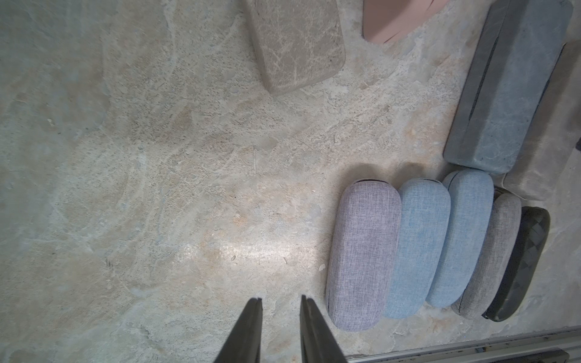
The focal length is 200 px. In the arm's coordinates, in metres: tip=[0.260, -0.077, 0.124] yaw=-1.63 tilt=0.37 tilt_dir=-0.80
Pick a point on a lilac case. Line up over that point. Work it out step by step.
Lilac case: pixel (361, 251)
Going straight down, the gripper lands at: (253, 221)
Error right in the picture ≈ 0.103 m
Error up in the picture ≈ -0.028 m
Picture right, in the arm's axes = (cos(yaw), sin(yaw)) = (cos(-1.63), sin(-1.63)) = (-0.059, -0.998)
Picture up, in the arm's axes = (-sin(yaw), cos(yaw)) = (0.998, -0.059)
Move = error right × picture right + error up × picture up = 0.103 × (-0.059, -0.998) + (-0.028) × (0.998, -0.059) = (-0.034, -0.101) m
New position = tip + move = (0.260, -0.077) + (-0.034, -0.101) = (0.226, -0.178) m
Length of the move = √((-0.034)² + (-0.101)²) = 0.107 m
Lined up before moving (within 0.02 m)? 0.107 ≥ 0.02, so no
